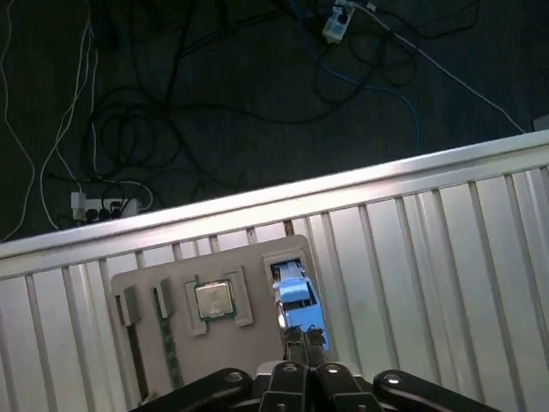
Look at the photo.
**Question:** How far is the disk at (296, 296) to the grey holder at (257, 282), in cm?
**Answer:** 15.2 cm

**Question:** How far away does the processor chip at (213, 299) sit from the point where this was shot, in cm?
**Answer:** 33.2 cm

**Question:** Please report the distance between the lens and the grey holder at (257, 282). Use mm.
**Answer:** 344 mm

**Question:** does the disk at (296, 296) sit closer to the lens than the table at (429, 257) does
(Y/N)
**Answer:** Y

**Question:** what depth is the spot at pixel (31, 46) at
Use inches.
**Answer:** 47.4 in

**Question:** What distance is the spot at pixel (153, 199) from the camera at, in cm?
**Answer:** 118.5 cm

